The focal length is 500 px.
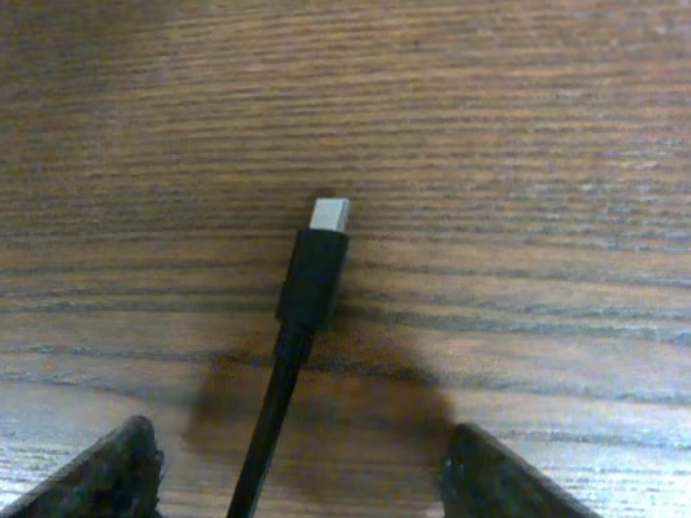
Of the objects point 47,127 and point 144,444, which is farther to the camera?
point 47,127

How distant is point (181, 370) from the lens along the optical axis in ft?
0.343

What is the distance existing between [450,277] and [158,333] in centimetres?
6.2

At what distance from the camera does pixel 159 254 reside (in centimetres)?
10.5

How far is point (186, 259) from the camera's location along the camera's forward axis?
0.344ft

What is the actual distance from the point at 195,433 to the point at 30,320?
45 mm

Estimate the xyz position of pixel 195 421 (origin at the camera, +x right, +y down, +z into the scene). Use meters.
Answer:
(-0.032, 0.034, 0.104)

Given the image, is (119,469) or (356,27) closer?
(119,469)

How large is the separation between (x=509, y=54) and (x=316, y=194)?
0.047m

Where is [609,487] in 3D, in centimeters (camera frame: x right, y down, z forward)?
(5.1, 4.4, 10.1)

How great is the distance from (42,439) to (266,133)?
0.084 meters

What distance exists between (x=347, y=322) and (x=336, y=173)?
0.030m

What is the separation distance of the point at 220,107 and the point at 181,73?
1.2 cm

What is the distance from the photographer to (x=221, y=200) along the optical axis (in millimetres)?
105

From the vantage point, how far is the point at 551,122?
10.2 centimetres

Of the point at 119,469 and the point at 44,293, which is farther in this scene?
the point at 44,293

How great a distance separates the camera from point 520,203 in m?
0.102

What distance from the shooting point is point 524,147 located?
10.2cm

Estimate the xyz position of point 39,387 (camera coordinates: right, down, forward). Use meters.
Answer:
(-0.068, 0.029, 0.106)

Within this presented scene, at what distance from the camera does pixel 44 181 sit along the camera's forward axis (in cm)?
10.7

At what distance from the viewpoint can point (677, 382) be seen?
3.94 inches
